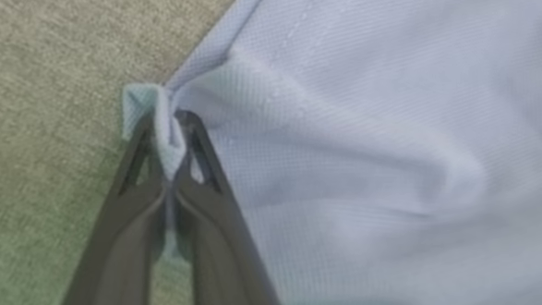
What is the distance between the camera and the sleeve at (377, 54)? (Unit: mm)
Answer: 124 mm
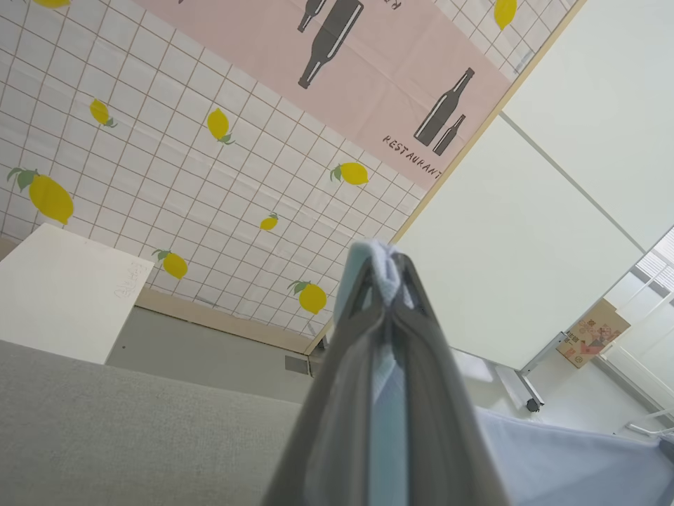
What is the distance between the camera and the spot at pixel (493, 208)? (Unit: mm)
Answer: 1108 mm
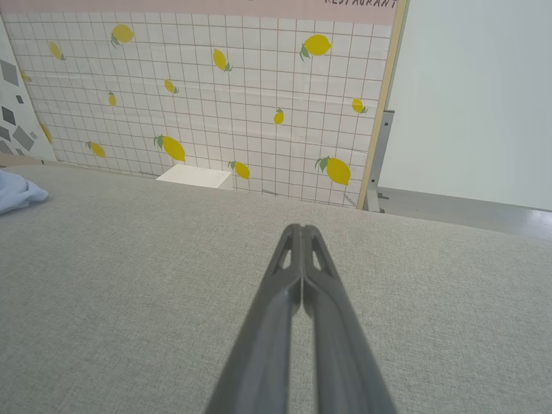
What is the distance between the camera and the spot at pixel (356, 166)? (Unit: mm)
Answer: 907 mm
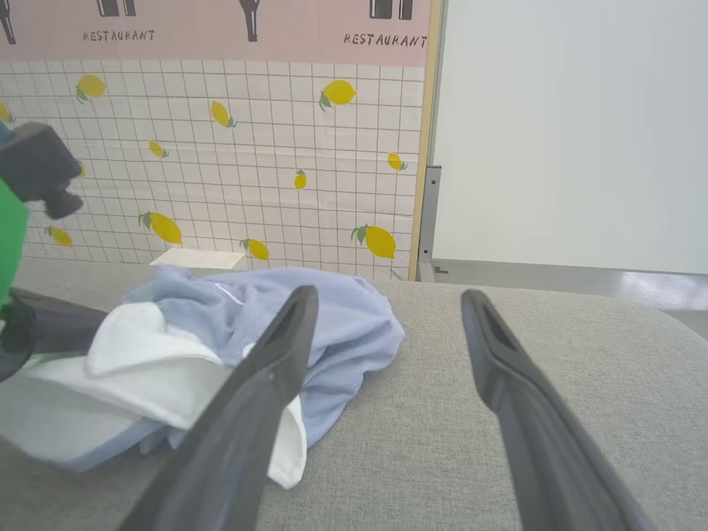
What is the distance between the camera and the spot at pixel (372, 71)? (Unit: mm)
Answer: 793 mm
